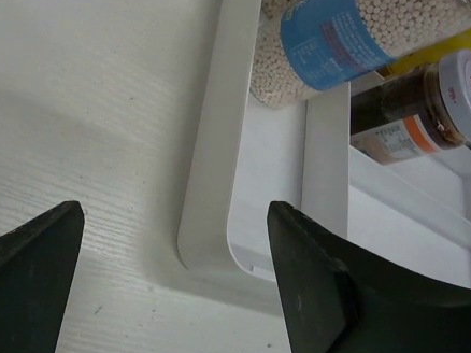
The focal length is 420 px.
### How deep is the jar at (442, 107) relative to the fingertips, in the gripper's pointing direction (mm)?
111 mm.

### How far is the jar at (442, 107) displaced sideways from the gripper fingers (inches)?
6.5 in to the right.

